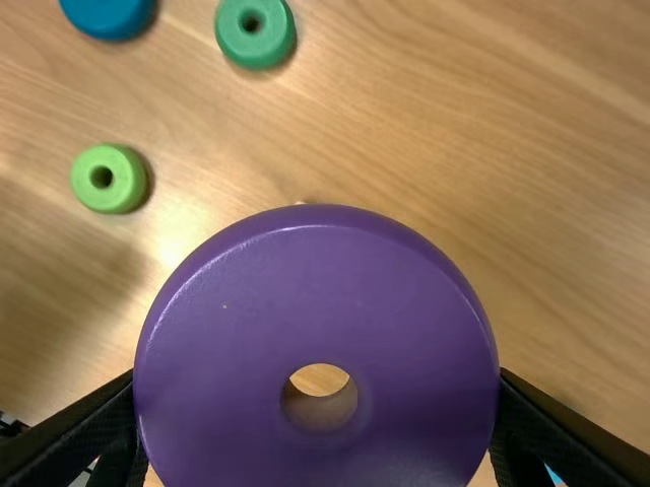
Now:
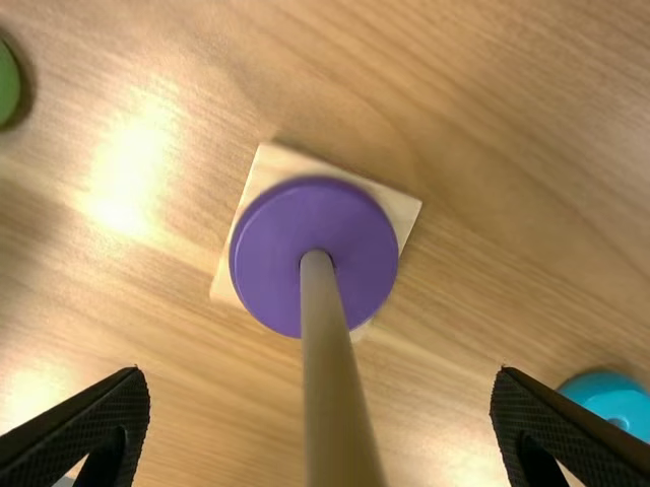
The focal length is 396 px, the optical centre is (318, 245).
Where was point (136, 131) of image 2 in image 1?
[211, 214]
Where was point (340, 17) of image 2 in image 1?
[342, 150]
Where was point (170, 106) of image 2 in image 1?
[234, 199]
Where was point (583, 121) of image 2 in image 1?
[504, 213]
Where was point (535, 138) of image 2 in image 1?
[473, 224]
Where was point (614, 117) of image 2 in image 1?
[525, 211]
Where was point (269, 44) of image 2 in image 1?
[298, 164]
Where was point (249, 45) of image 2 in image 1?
[286, 165]
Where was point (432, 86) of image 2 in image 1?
[401, 190]
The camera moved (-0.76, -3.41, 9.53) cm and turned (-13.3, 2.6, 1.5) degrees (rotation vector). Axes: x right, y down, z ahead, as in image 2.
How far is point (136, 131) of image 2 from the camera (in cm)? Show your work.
In image 1: (211, 214)
Lens distortion: small
Without the rotation = (211, 214) rotated by (13.3, -2.6, -1.5) degrees = (184, 120)
Parallax in x = 184 - 136 = 48 px
Pixels from centre = 184 - 318 = -134 px
Depth = (focal length * move right - pixels from centre * move ahead) / parallax = (396 * (-0.76) - (-134) * 9.53) / 48 = (-300.96 - (-1277.02)) / 48 = 976.06 / 48 = 20.3 cm
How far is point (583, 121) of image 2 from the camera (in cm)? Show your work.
In image 1: (504, 213)
Lens distortion: small
Without the rotation = (504, 213) rotated by (13.3, -2.6, -1.5) degrees = (489, 114)
Parallax in x = 489 - 583 = -94 px
Pixels from centre = 489 - 318 = 171 px
Depth = (focal length * move right - pixels from centre * move ahead) / parallax = (396 * (-0.76) - 171 * 9.53) / (-94) = (-300.96 - 1629.63) / (-94) = -1930.59 / (-94) = 20.5 cm
